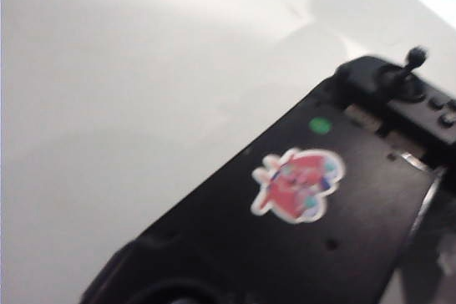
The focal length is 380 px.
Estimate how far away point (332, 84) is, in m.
0.207
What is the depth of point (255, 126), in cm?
20.8
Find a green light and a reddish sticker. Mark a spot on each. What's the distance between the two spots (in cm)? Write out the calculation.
Green light: pixel (319, 125), depth ≈ 18.7 cm
Reddish sticker: pixel (296, 184), depth ≈ 16.1 cm
Gap across the image ≈ 3.0 cm
Depth gap = 18.7 − 16.1 = 2.6 cm
Total distance = √(gap across the image² + depth gap²) = √(3.0² + 2.6²) = 4.0 cm
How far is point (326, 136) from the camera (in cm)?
18.4
